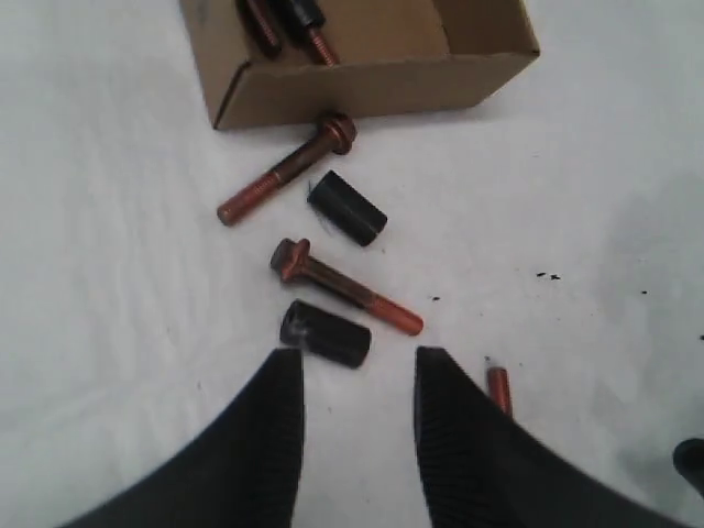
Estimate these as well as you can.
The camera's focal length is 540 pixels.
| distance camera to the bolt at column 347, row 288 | 22.8 centimeters |
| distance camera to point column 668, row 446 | 29.1 centimeters |
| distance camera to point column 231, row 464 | 7.4 centimeters |
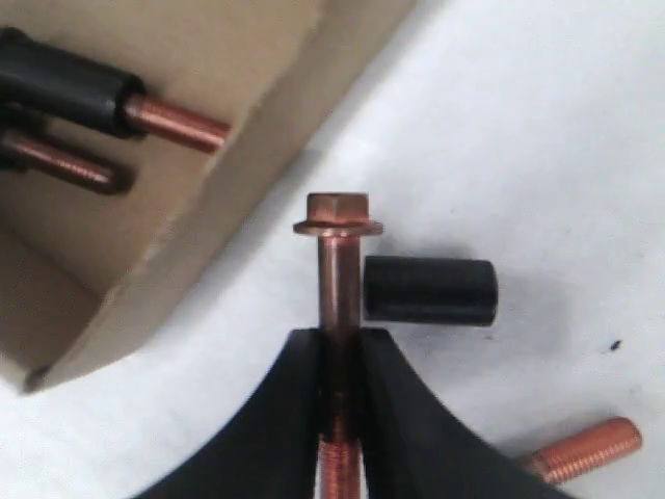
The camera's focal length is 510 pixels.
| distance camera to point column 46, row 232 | 14.9 centimeters |
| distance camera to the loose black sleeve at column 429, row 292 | 13.0 centimeters |
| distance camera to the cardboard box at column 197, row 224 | 11.8 centimeters |
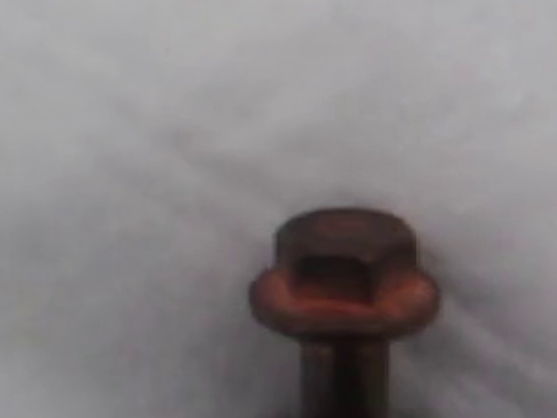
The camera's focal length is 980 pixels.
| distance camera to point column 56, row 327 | 11.8 centimeters |
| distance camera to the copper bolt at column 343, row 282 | 9.8 centimeters |
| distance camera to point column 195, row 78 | 11.1 centimeters |
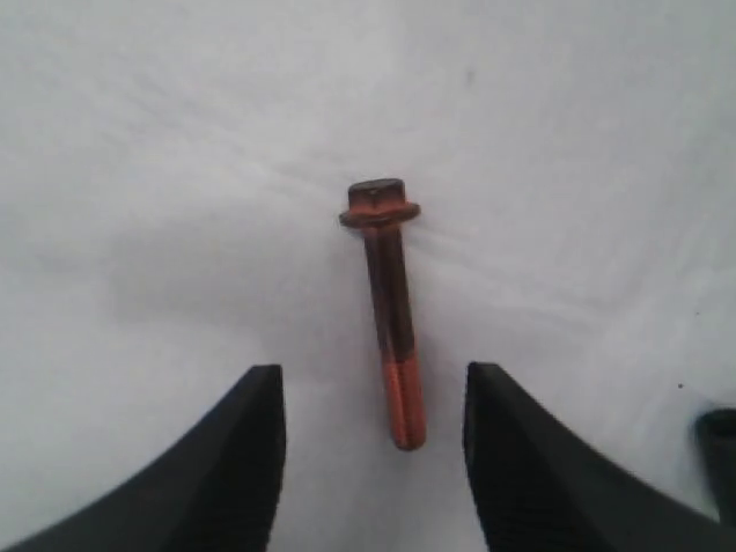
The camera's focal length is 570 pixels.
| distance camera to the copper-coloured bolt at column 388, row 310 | 14.6 centimeters |
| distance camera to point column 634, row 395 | 17.3 centimeters |
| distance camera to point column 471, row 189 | 15.5 centimeters |
